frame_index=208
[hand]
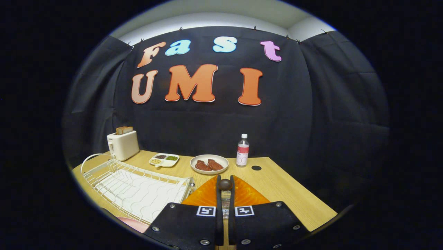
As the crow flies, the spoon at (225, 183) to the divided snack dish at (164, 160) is 52 centimetres.
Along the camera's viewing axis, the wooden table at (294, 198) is 26 centimetres out.
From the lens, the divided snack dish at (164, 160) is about 51 centimetres away.
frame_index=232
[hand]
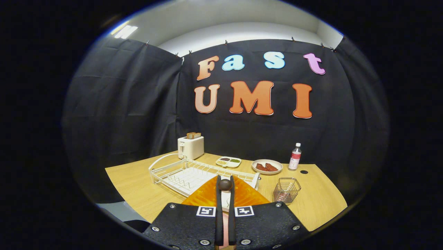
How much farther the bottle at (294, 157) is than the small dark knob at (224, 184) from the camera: 42 centimetres.
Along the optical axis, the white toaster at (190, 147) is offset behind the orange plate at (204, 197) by 58 centimetres.
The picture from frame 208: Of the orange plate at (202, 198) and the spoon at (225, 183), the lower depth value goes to the orange plate.
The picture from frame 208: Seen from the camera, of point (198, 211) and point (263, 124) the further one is point (263, 124).
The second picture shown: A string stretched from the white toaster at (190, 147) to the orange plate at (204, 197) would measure 62 centimetres.
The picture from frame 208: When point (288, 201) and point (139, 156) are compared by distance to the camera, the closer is point (288, 201).
